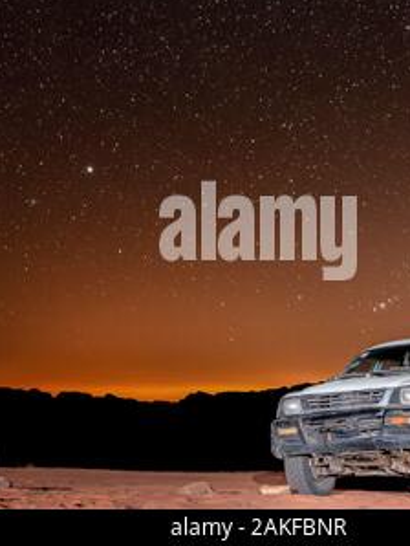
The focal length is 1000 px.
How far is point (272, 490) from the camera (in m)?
12.53
